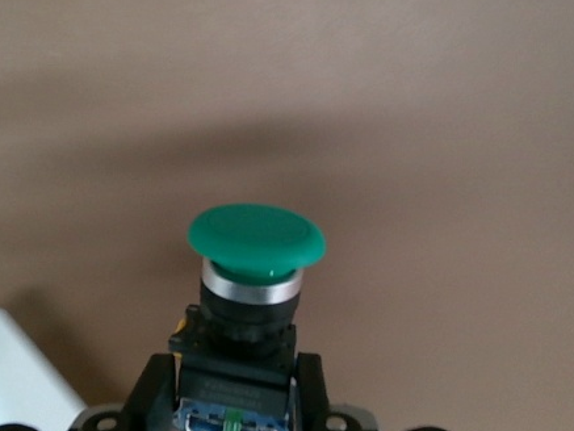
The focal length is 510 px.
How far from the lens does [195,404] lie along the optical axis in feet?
0.502

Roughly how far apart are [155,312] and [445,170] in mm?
252

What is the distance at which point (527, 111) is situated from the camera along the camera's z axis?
366 millimetres

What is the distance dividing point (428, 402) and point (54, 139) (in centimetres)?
36.6

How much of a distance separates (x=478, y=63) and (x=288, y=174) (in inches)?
6.12

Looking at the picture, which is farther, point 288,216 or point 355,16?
point 355,16

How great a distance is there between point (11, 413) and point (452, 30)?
42.9 centimetres

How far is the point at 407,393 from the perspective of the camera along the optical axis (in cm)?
42.8

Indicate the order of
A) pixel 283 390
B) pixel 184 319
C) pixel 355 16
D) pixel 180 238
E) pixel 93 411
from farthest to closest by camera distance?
pixel 180 238 > pixel 355 16 > pixel 184 319 > pixel 283 390 > pixel 93 411

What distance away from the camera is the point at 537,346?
0.415 meters

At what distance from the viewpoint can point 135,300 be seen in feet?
1.336

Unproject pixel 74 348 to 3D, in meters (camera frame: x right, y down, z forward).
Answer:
(-0.177, 0.111, 0.419)

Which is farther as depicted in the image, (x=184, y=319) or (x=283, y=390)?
(x=184, y=319)

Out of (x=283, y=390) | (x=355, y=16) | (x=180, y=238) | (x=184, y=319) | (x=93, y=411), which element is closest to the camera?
(x=93, y=411)

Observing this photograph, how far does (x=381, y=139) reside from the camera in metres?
0.372

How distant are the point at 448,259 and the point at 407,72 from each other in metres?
0.145

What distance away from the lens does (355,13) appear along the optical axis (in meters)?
0.348

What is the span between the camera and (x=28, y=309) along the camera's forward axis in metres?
0.410

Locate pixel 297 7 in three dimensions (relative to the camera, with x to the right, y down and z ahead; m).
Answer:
(0.007, -0.144, 0.347)

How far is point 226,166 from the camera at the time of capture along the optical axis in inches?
14.87

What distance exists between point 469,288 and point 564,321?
0.268ft

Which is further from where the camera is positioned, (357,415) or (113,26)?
(113,26)

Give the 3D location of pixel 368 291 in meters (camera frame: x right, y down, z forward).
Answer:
(0.064, 0.059, 0.404)
